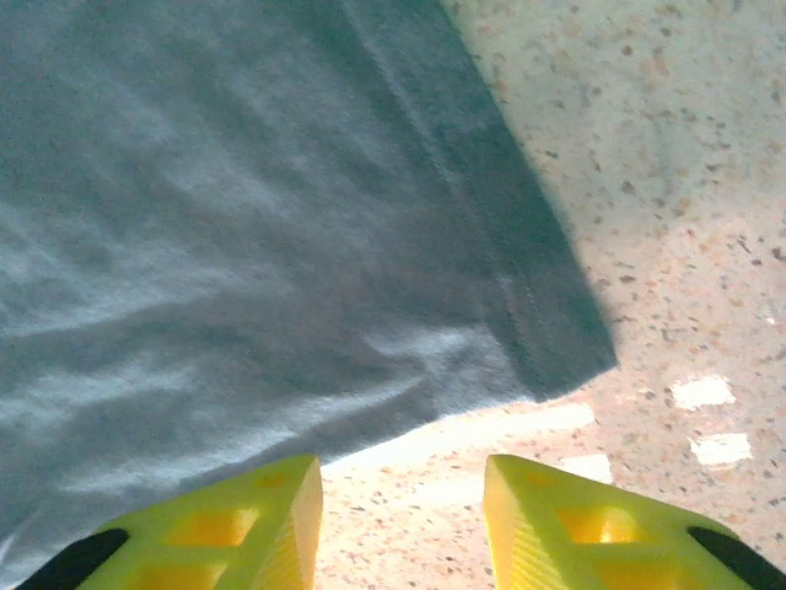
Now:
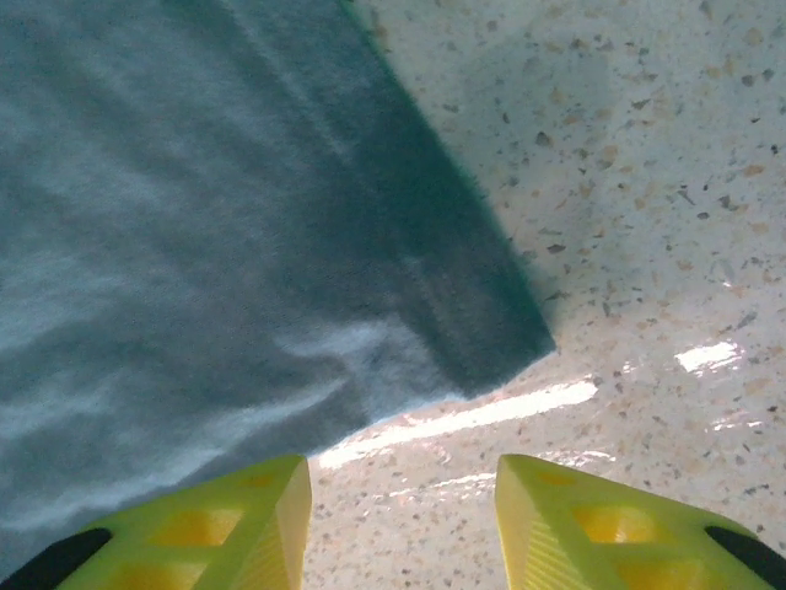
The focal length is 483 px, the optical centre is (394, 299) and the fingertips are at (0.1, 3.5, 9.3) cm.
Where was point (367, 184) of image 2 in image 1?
[471, 211]
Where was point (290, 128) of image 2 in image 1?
[409, 156]
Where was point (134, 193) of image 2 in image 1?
[253, 197]
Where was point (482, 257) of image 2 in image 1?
[563, 281]
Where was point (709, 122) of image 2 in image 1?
[770, 187]
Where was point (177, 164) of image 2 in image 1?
[298, 176]
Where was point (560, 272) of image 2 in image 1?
[628, 299]
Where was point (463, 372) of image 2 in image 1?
[536, 379]
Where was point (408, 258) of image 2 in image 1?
[499, 277]
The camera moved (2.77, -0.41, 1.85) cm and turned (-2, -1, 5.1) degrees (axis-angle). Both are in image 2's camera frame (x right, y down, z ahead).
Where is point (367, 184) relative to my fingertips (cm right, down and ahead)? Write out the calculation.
Same point in image 1: (471, 211)
Lens distortion: small
Corrected for the turn = (471, 211) rotated by (2, 1, -5.1) degrees = (471, 186)
Shift in x = 471 - 367 = 104 px
Pixels from centre = 471 - 394 = 77 px
Depth = (focal length × move right - pixels from centre × move ahead) / shift = (483 × 2.77 - 77 × 1.85) / 104 = (1337.91 - 142.45) / 104 = 1195.46 / 104 = 11.5 cm
Right of the camera = (x - centre x) × depth / focal length = (367 - 394) × 11.5 / 483 = -0.6 cm
Down from the camera = (y - centre y) × depth / focal length = (184 - 299) × 11.5 / 483 = -2.7 cm
From the fingertips = (right, down, depth) - fingertips = (-0.6, -2.7, 11.5) - (0.1, 3.5, 9.3) = (-0.7, -6.2, 2.2) cm
Is that point where the fingertips would close? no
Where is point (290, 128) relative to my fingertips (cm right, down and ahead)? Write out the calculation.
Same point in image 1: (409, 156)
Lens distortion: small
Corrected for the turn = (409, 156) rotated by (2, 1, -5.1) degrees = (404, 136)
Shift in x = 404 - 290 = 114 px
Pixels from centre = 404 - 394 = 10 px
Depth = (focal length × move right - pixels from centre × move ahead) / shift = (483 × 2.77 - 10 × 1.85) / 114 = (1337.91 - 18.5) / 114 = 1319.41 / 114 = 11.6 cm
Right of the camera = (x - centre x) × depth / focal length = (290 - 394) × 11.6 / 483 = -2.5 cm
Down from the camera = (y - centre y) × depth / focal length = (128 - 299) × 11.6 / 483 = -4.1 cm
From the fingertips = (right, down, depth) - fingertips = (-2.5, -4.1, 11.6) - (0.1, 3.5, 9.3) = (-2.6, -7.6, 2.3) cm
Is that point where the fingertips would close? no
